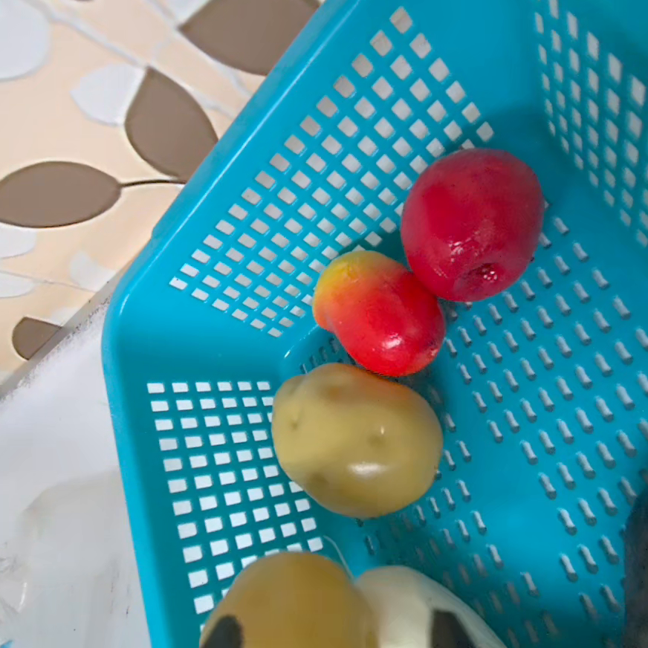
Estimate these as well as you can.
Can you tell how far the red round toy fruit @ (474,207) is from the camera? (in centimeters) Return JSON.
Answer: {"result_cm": 19.6}
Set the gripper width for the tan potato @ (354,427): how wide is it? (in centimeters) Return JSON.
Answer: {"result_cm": 8.4}
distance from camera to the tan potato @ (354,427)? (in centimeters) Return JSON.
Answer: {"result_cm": 23.5}
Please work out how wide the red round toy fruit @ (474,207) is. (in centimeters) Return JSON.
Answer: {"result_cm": 5.5}
